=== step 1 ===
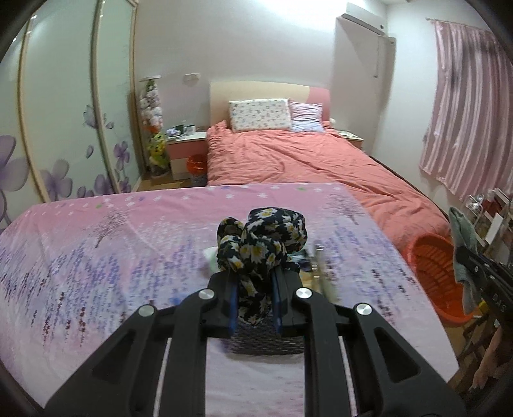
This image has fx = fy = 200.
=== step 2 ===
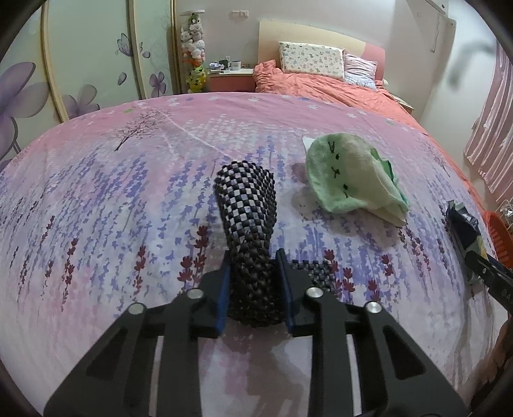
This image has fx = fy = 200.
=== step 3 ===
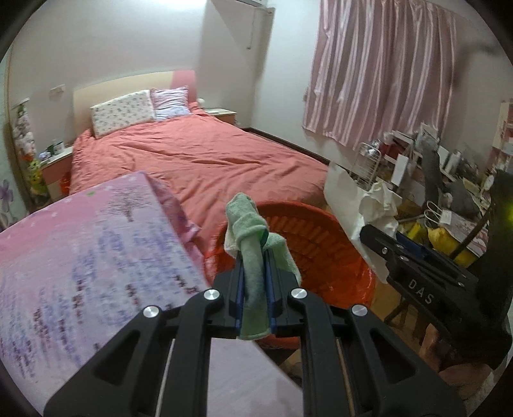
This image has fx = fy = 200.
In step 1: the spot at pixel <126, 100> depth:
1438 mm
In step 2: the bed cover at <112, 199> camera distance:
157 mm
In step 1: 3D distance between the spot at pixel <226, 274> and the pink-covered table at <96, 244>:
385 mm
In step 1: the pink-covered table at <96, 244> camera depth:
305 mm
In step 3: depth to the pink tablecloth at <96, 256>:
213 mm
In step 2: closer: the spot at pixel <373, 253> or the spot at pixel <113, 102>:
the spot at pixel <373, 253>
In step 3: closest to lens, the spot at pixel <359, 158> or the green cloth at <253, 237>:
the green cloth at <253, 237>
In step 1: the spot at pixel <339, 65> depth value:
1887 mm
